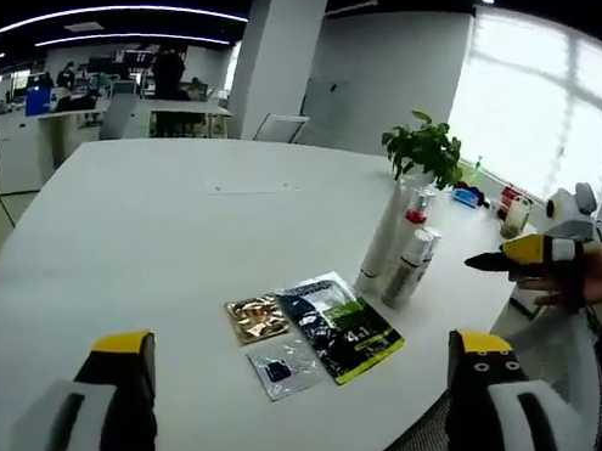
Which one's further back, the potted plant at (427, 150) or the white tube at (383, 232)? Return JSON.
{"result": "potted plant"}
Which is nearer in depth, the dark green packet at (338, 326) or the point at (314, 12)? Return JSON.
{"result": "dark green packet at (338, 326)"}
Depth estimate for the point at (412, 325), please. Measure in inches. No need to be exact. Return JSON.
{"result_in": 13}
